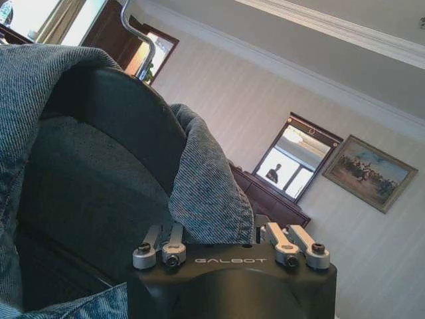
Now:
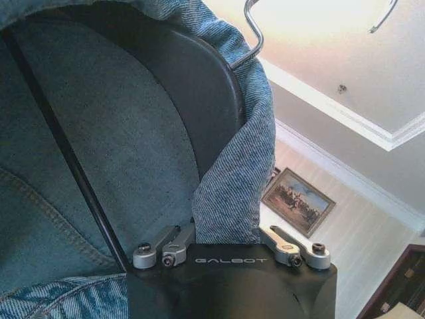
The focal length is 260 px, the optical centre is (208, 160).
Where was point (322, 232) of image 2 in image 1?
[403, 206]
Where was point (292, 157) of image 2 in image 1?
[357, 122]
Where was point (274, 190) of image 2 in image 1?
[338, 161]
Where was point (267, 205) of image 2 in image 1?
[331, 179]
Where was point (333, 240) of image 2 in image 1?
[417, 215]
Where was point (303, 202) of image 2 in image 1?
[375, 172]
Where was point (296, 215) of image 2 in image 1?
[367, 188]
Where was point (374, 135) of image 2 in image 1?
out of view
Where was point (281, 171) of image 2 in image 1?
[344, 139]
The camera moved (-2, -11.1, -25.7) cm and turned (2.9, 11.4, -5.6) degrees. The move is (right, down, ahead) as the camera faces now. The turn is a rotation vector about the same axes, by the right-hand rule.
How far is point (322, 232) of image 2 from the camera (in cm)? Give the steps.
In image 1: (403, 206)
Lens distortion: small
Corrected for the turn = (403, 206) rotated by (-2.9, -11.4, 5.6) degrees = (328, 228)
Disparity in x = 328 - 322 = 6 px, too small to triangulate
Depth by eye ≈ 344.4 cm
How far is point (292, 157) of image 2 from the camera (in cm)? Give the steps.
In image 1: (357, 122)
Lens distortion: small
Corrected for the turn = (357, 122) rotated by (-2.9, -11.4, 5.6) degrees = (296, 149)
Disparity in y = 149 - 157 = -8 px, too small to triangulate
Depth by eye ≈ 373.6 cm
